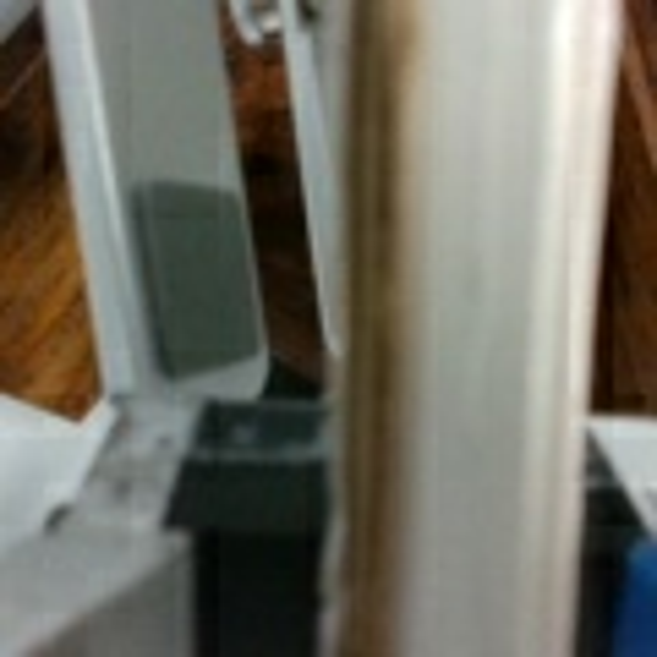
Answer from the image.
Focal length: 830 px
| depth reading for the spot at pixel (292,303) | 38 cm |
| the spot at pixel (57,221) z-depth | 26 cm |
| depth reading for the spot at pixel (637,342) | 24 cm |
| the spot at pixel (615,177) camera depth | 21 cm |
